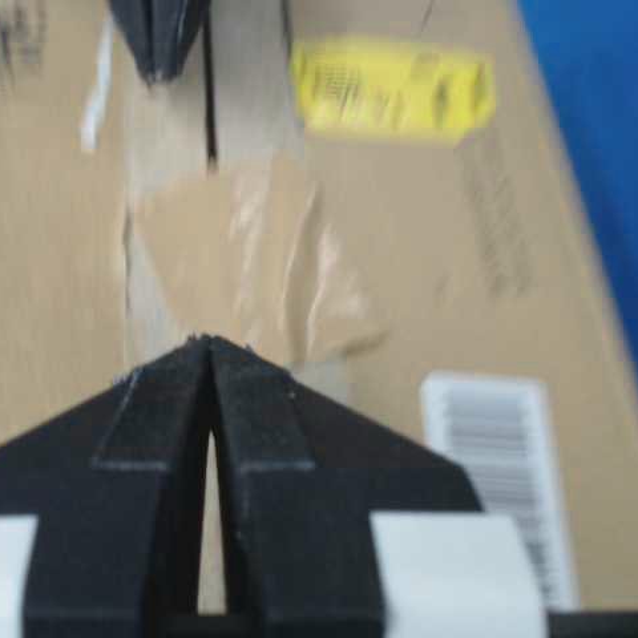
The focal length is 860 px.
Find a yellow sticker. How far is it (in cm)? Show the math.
Location: (362, 87)
Edges: (296, 86), (495, 93)
Apparent size = √((495 − 296)² + (93 − 86)²) = 199 px
Physical size ≈ 6.1 cm
Depth = focal length × physical size / apparent size = 860 × 6.1 / 199 = 26.4 cm
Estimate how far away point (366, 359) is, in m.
0.210
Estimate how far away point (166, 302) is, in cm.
21.4
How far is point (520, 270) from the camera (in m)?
0.226
